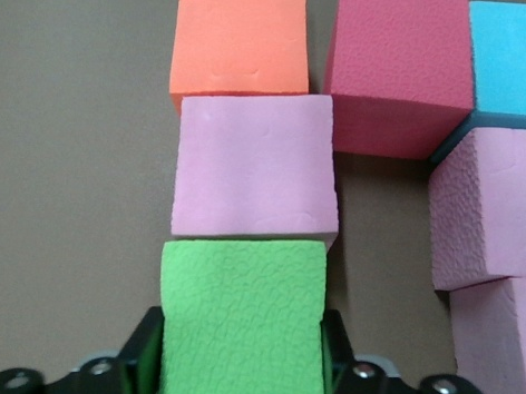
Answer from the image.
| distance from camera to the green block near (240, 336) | 6 inches. |
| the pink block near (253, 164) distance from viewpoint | 7 inches. |
